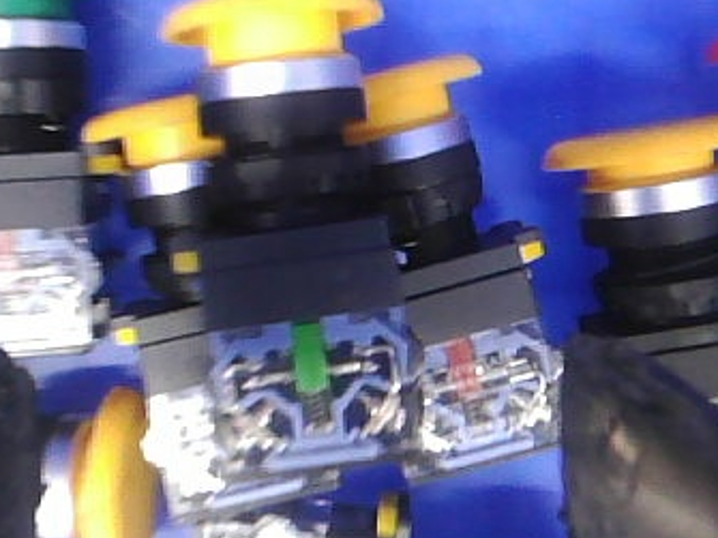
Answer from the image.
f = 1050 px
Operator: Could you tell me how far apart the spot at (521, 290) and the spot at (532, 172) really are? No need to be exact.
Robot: around 4 cm
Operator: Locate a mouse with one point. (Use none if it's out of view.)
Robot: none
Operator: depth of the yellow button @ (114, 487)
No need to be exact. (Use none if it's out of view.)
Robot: around 19 cm
